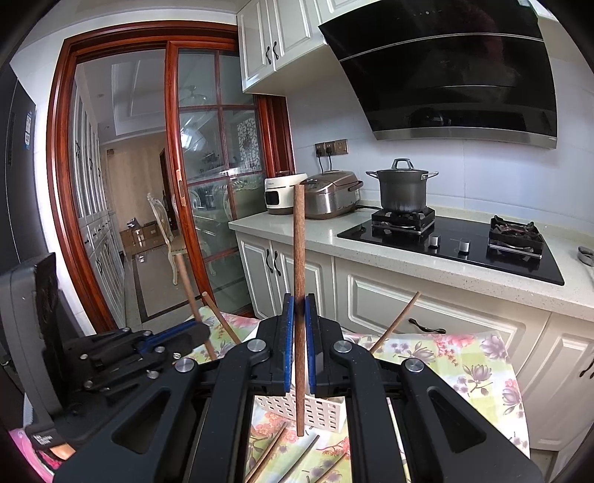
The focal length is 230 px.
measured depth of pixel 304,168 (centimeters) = 156.9
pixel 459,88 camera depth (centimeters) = 54.0
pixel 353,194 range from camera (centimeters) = 113.1
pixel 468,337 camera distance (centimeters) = 37.2
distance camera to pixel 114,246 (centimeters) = 253.2
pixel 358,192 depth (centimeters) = 115.5
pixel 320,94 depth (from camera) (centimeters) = 123.3
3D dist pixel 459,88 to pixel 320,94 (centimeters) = 91.7
